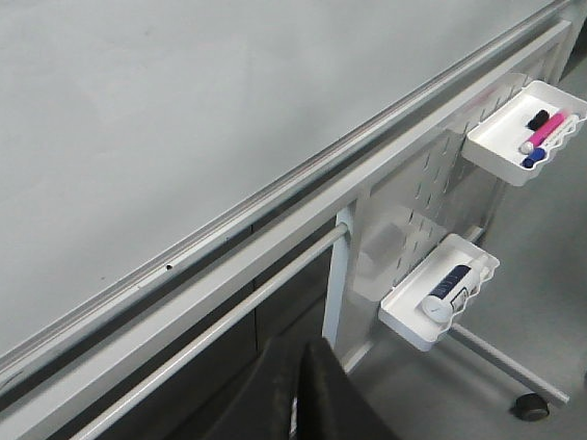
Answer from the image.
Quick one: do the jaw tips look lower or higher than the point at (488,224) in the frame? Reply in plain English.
In the frame, the jaw tips appear lower than the point at (488,224).

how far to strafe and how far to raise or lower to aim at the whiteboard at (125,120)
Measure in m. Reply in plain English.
The sideways and vertical offset from the gripper's axis to the whiteboard at (125,120) is 0.070m to the left and 0.039m up.

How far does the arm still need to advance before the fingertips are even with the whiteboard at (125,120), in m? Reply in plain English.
The forward offset of the whiteboard at (125,120) from the gripper's fingertips along the gripper's pointing direction is 0.121m.

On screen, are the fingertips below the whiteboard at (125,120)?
Yes.

